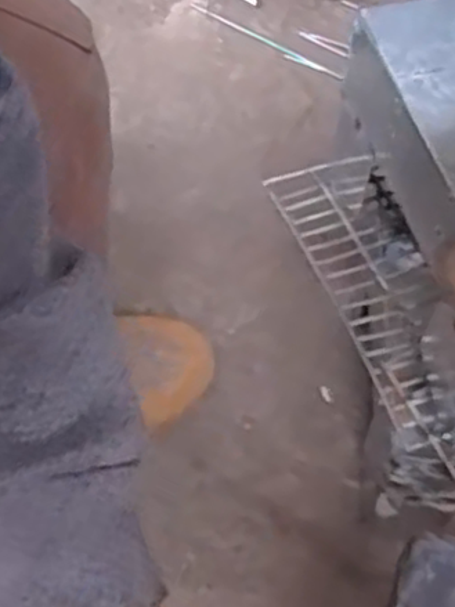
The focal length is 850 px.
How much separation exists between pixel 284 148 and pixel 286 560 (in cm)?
39.8

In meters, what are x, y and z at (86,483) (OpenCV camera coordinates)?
(-0.034, 0.042, 0.215)

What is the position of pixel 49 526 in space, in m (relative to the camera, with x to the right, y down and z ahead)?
(-0.042, 0.050, 0.210)

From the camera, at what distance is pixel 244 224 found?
840 mm

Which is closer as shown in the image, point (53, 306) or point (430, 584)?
point (53, 306)

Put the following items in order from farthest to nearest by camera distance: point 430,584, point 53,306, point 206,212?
point 206,212 → point 430,584 → point 53,306

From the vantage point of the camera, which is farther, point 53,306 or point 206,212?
point 206,212

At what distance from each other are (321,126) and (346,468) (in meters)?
0.364

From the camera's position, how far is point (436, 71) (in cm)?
56.0

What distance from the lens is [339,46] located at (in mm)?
950

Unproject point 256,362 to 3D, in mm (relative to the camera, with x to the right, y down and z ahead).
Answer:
(25, 48, 758)

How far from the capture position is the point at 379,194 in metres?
0.639

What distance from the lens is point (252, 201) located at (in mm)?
849

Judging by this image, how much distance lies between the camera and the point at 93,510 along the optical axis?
8.55 inches

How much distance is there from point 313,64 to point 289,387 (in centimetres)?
39.3

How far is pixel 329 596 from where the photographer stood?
67.8 centimetres

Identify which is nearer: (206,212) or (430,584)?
(430,584)

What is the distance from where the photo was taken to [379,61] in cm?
47.7

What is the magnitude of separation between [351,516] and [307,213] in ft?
0.796

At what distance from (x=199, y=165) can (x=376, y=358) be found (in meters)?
0.370

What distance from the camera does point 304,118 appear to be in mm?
903

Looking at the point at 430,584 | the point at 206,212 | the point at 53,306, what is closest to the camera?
the point at 53,306

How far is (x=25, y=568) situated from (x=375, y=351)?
0.402 m
